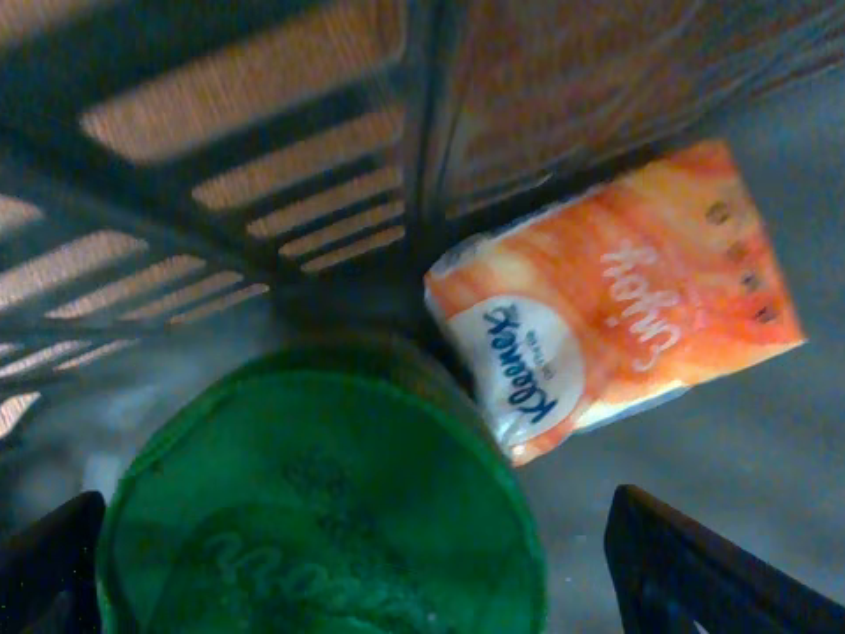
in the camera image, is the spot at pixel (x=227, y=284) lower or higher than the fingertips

higher

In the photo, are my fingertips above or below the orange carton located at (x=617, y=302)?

below

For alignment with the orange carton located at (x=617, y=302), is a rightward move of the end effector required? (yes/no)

yes

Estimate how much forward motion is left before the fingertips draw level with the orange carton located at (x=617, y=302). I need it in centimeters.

around 4.7 centimeters

